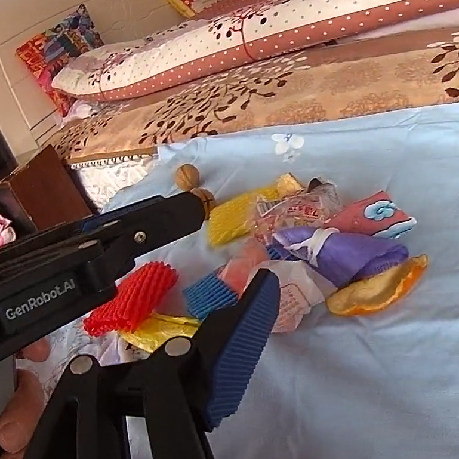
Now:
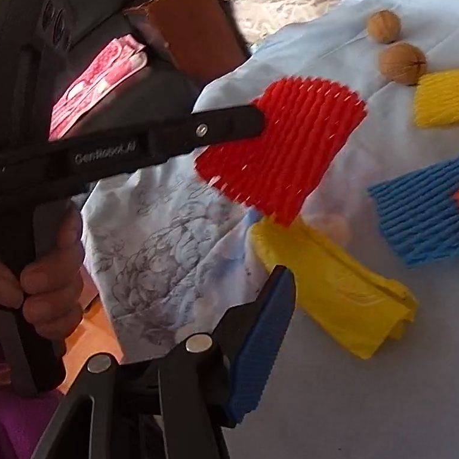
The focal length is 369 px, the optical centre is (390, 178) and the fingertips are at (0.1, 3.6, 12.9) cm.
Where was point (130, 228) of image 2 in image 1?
[42, 364]
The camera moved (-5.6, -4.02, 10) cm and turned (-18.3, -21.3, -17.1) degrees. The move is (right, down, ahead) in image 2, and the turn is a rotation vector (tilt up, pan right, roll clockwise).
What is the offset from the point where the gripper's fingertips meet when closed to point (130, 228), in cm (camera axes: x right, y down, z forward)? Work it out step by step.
In image 1: (42, 364)
Lens distortion: too large to triangulate
Depth ≈ 23.6 cm
Right of the camera ≈ -20.5 cm
Down from the camera ≈ 3.9 cm
Offset = (right, down, depth) - fingertips = (-20.5, 3.9, 23.6) - (0.1, 3.6, 12.9) = (-20.6, 0.3, 10.7) cm
Between the fingers? no
